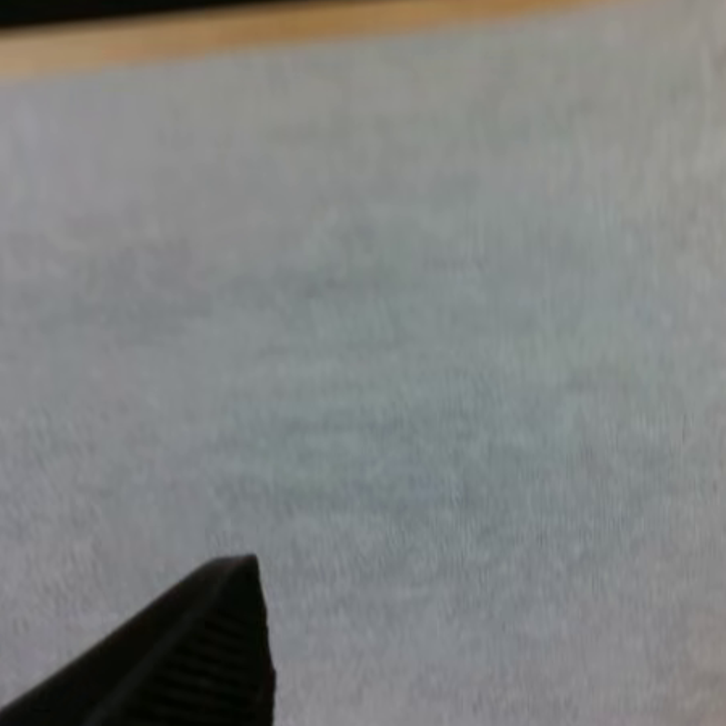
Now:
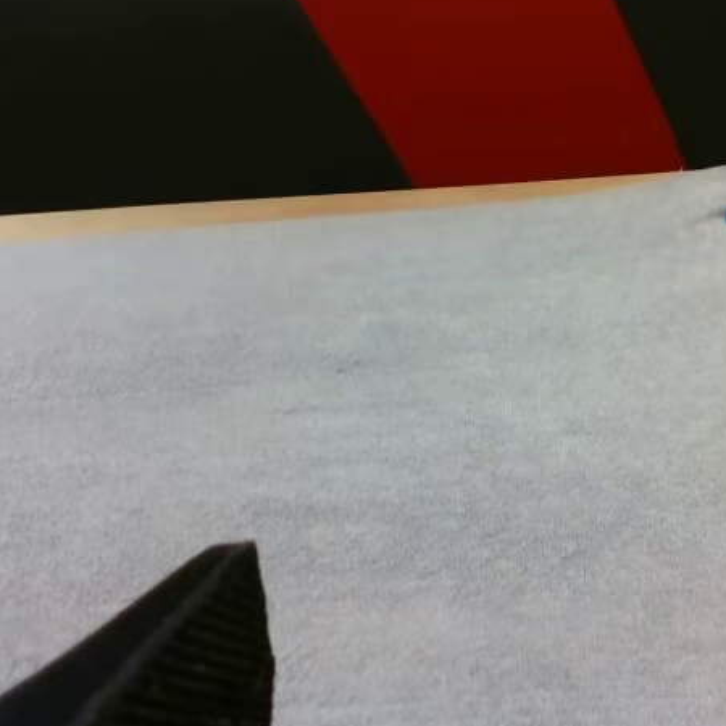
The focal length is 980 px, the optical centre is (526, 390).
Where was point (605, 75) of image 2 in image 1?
out of view
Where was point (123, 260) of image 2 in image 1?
[43, 122]
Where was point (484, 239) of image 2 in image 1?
[468, 86]
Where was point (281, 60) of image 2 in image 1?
out of view
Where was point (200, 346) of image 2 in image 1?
[147, 256]
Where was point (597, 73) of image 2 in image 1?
out of view
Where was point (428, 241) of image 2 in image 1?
[400, 89]
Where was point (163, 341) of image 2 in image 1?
[104, 248]
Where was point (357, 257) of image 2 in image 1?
[317, 116]
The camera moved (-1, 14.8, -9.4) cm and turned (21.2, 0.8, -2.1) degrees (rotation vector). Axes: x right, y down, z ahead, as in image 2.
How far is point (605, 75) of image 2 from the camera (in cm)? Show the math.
Same point in image 1: out of view, so can't triangulate
Estimated depth ≈ 87.0 cm
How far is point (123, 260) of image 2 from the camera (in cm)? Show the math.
Same point in image 1: (43, 122)
Lens distortion: small
With the camera's turn undone = (43, 122) rotated by (-21.2, -0.8, 2.1) degrees = (46, 474)
Parallax in y = 474 - 260 = 214 px
Pixels from centre = 474 - 390 = 84 px
Depth = (focal length * move down - pixels from centre * move ahead) / parallax = (980 * 14.8 - 84 * (-9.4)) / 214 = (14504 - (-789.6)) / 214 = 15293.6 / 214 = 71.5 cm
